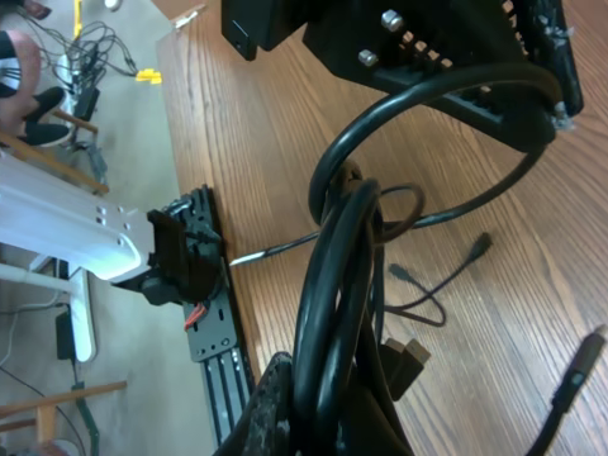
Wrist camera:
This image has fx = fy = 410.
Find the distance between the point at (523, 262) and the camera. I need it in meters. Approximately 0.422 m
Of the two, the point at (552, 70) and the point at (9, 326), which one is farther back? The point at (9, 326)
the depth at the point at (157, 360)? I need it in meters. Approximately 1.546 m
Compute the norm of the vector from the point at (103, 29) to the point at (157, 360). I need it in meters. Approximately 2.094 m
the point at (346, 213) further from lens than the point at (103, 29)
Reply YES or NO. NO
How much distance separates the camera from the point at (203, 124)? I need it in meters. Approximately 0.699 m
